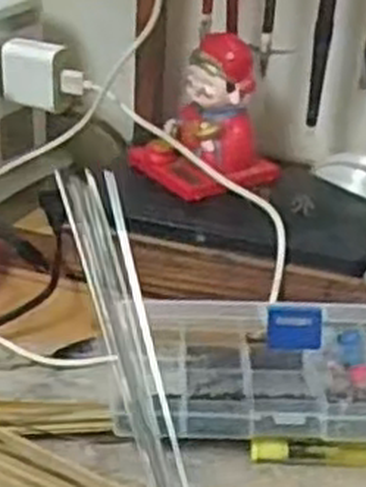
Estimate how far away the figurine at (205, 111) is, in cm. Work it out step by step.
Opposite edges: (205, 34), (205, 199)
Real size ≈ 10.4 cm
Size in pixels = 199 − 34 = 165 px
Focal length ≈ 910 px
Distance from the camera = focal length × real size / size in pixels = 910 × 10.4 / 165 = 57.4 cm
